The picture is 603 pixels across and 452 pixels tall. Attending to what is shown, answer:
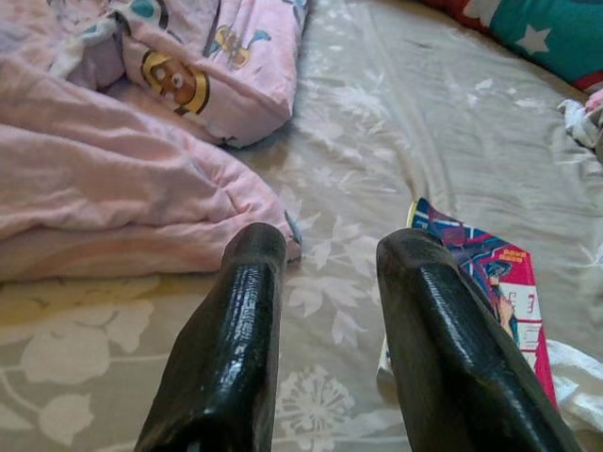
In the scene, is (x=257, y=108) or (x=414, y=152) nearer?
(x=257, y=108)

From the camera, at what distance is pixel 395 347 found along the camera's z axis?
0.086m

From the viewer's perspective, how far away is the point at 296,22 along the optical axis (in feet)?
1.934

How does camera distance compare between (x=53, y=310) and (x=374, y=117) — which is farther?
(x=374, y=117)

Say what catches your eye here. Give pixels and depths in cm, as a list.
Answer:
- comic book [489, 282]: 38.4 cm

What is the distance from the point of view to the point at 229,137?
40.4 centimetres

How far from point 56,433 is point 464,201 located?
0.463 meters

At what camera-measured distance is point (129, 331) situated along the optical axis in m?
0.278

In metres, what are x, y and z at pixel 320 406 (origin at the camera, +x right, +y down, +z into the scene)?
(0.014, 0.132, 0.279)

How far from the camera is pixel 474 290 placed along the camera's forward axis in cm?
7.0

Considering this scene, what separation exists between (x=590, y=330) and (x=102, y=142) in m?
0.502

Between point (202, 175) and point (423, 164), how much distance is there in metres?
0.311

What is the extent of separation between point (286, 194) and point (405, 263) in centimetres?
33.6

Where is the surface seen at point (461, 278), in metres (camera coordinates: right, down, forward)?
(0.030, 0.010, 0.072)

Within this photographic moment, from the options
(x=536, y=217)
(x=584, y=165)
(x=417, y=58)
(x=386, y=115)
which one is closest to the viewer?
(x=536, y=217)

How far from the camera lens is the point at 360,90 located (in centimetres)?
58.9

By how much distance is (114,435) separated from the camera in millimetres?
237

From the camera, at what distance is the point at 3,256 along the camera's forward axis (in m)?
0.258
